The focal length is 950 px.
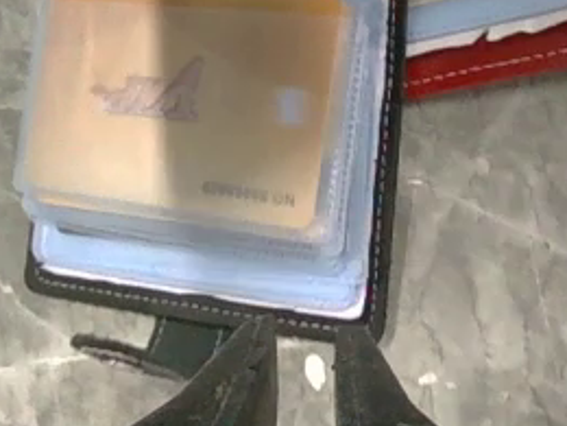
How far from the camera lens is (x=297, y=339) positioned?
23.8 cm

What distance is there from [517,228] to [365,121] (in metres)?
0.04

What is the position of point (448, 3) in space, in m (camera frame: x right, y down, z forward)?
(0.038, -0.048, 0.216)

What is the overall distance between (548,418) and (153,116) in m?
0.12

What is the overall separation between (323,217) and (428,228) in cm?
2.8

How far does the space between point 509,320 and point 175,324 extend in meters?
0.09

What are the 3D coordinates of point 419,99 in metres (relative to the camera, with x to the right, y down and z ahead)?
(0.033, -0.027, 0.227)

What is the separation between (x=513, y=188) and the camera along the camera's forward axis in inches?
8.59

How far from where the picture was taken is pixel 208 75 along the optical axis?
0.23 metres

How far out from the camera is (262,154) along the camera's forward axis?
0.22m

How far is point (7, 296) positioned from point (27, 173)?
0.04 meters

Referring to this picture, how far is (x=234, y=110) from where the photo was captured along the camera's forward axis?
22.6cm

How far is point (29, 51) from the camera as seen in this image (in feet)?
0.89

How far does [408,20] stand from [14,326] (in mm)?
140

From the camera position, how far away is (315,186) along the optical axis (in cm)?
21.6

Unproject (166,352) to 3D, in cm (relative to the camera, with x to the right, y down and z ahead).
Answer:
(-3.0, 3.6, 24.9)

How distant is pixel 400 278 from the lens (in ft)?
0.75

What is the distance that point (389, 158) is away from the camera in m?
0.22
